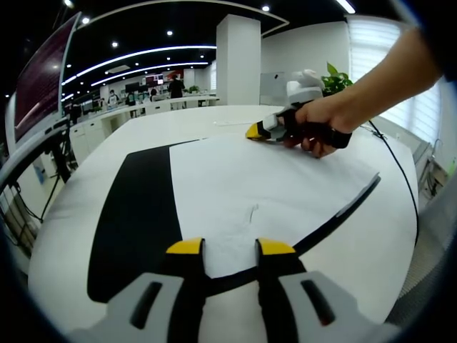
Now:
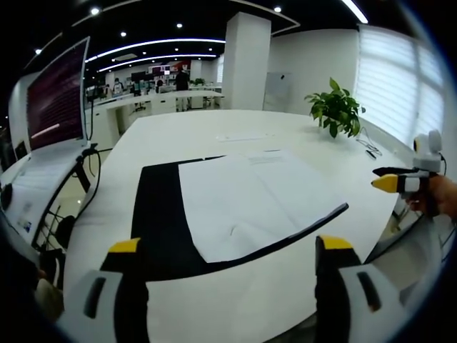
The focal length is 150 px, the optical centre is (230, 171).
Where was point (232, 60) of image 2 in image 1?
[225, 62]
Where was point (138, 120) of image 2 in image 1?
[131, 120]
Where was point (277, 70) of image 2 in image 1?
[270, 70]
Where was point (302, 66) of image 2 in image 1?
[295, 64]
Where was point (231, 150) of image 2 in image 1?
[234, 131]
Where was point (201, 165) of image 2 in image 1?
[198, 144]
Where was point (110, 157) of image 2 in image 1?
[95, 151]
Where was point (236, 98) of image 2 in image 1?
[231, 100]
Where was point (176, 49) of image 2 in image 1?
[168, 58]
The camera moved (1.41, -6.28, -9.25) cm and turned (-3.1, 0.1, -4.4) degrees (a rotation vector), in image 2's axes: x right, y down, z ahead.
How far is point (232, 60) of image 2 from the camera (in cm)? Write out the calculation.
Match in image 1: (225, 62)
Lens distortion: too large to triangulate
Estimated depth ≈ 228.4 cm
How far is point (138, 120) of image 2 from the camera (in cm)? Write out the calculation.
Match in image 1: (131, 120)
Lens distortion: too large to triangulate
Estimated depth ≈ 82.2 cm
